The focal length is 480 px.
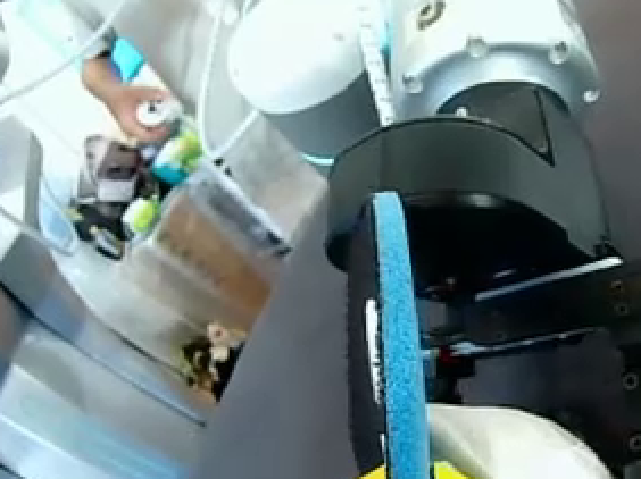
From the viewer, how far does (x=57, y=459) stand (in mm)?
575

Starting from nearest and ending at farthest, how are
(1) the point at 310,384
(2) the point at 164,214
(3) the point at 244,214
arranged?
1. (1) the point at 310,384
2. (2) the point at 164,214
3. (3) the point at 244,214

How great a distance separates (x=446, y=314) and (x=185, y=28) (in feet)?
2.506

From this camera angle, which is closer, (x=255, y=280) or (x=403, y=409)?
(x=403, y=409)

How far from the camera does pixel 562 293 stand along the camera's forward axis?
0.140 metres

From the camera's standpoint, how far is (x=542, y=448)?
11.5cm

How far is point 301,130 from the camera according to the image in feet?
0.985

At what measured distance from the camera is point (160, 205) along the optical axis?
2.048 meters

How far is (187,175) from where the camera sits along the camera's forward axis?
204.4cm

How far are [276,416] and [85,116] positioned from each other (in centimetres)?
238.9

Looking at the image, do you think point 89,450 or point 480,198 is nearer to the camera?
point 480,198

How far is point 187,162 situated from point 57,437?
1562 mm

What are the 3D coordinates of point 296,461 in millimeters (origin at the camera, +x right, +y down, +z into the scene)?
(-22, 158, 319)

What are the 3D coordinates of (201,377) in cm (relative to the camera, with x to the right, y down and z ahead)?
(-60.8, 66.3, 225.5)

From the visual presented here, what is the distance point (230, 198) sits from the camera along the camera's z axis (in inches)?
82.90

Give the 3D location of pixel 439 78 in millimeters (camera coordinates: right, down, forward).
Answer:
(47, -68, 186)

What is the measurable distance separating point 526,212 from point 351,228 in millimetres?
48

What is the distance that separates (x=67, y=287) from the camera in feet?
2.259

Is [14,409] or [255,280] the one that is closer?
[14,409]

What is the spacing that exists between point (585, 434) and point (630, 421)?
0.261 feet

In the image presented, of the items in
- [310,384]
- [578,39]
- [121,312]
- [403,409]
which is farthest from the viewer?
[121,312]

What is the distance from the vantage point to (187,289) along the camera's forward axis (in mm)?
2136

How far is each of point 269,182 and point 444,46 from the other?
2.280 ft
